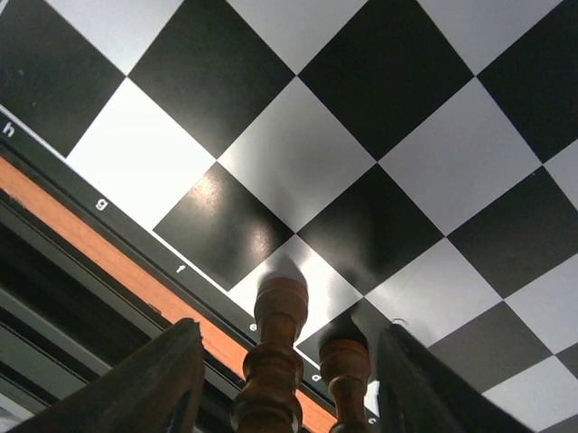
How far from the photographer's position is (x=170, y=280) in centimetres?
11.6

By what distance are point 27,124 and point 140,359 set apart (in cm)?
7.6

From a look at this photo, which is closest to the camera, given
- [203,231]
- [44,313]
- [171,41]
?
[171,41]

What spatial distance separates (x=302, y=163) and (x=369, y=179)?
20 millimetres

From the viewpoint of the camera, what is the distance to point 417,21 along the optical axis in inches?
3.30

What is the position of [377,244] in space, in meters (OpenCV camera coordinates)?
(0.026, 0.009, 0.107)

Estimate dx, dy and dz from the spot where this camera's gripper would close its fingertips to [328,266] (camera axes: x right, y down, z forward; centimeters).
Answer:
(1.1, -1.8, 1.6)

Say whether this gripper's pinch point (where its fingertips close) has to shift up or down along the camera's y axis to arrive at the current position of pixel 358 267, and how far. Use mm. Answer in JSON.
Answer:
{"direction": "up", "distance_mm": 18}

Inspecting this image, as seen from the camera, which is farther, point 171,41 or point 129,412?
point 171,41

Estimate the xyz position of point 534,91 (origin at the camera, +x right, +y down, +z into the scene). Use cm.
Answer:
(6.2, -3.1, 8.8)

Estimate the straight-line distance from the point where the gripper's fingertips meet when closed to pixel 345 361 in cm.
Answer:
3.0

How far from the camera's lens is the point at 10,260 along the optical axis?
15.8 centimetres

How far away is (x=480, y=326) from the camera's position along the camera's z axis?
0.385ft

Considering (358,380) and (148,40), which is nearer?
(148,40)

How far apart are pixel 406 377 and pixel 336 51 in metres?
0.08

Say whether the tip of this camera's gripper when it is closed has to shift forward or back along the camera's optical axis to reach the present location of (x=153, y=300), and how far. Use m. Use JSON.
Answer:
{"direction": "forward", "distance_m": 0.046}

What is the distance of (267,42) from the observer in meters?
0.09

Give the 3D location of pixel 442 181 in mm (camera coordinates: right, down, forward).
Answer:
(43, -10, 99)

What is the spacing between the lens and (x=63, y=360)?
0.534 ft

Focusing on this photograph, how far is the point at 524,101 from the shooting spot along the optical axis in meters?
0.09

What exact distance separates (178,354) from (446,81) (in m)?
0.09

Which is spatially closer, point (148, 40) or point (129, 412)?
point (129, 412)

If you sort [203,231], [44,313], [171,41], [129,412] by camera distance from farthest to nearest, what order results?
[44,313], [203,231], [171,41], [129,412]

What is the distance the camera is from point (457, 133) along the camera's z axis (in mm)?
93

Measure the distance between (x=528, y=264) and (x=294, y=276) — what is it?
0.07m

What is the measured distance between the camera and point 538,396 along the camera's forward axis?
0.13 m
